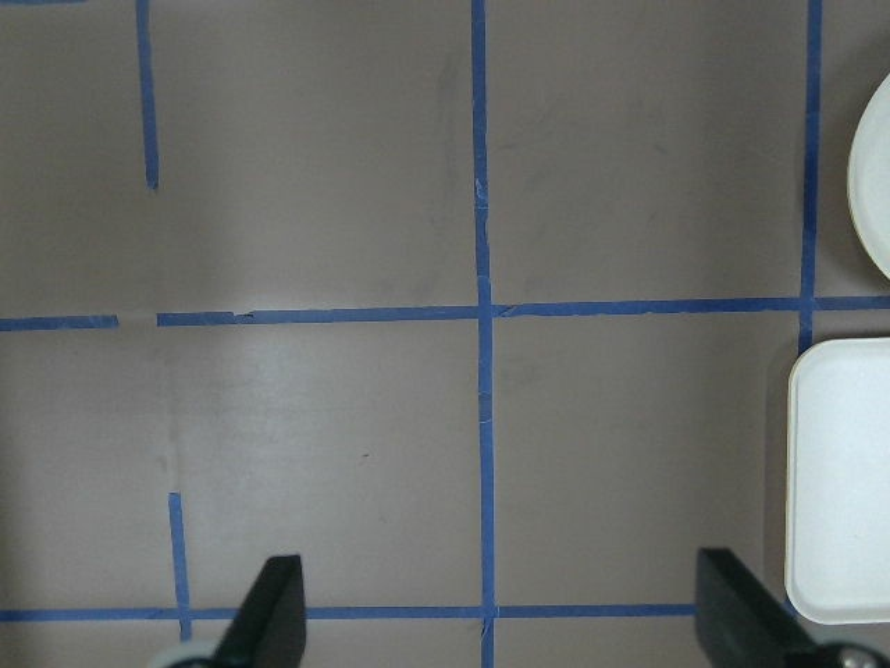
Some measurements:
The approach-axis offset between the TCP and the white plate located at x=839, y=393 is 12.7 inches.
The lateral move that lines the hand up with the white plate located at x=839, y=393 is 11.0 inches right.
